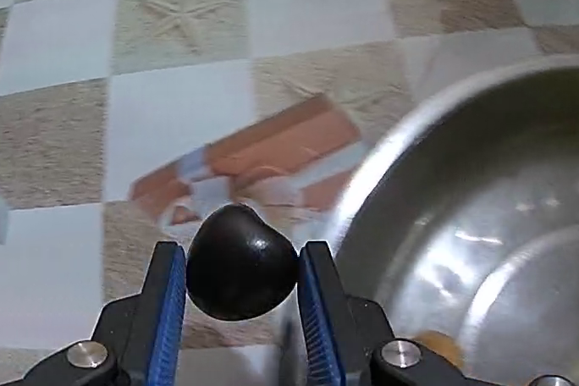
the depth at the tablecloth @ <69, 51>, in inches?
Roughly 9.8 in.
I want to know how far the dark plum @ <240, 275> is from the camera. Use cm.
Roughly 11.8 cm.
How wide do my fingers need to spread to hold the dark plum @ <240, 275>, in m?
Roughly 0.026 m.
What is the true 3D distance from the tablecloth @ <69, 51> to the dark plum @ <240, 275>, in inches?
Roughly 6.8 in.
